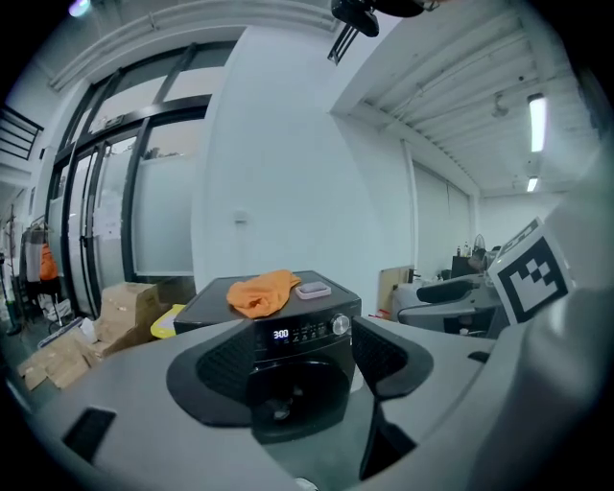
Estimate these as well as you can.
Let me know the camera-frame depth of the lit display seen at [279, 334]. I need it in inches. 14.4
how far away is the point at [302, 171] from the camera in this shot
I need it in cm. 115.6
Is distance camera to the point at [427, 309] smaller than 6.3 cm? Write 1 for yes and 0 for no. 0
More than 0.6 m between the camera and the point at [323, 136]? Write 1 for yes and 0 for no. 1
